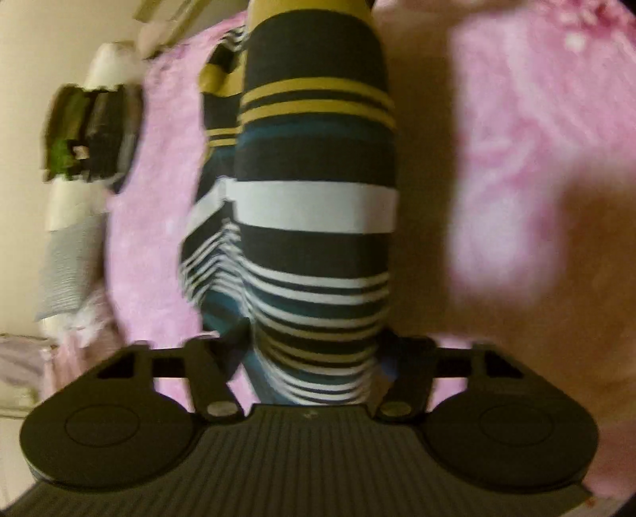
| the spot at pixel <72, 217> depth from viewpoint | 87.5cm |
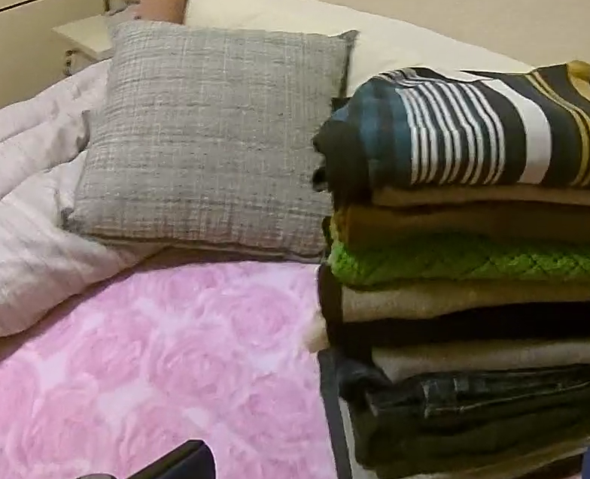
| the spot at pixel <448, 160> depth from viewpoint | 35.7cm |
